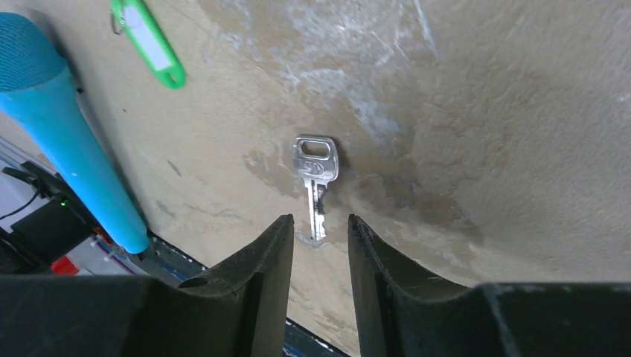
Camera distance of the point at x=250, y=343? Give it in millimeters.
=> Roughly 72mm
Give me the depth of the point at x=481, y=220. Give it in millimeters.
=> Roughly 129mm
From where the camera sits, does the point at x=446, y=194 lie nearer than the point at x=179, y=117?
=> Yes
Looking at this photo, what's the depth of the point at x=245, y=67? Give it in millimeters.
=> Roughly 141mm
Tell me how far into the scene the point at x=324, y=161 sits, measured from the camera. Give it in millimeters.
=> Roughly 147mm
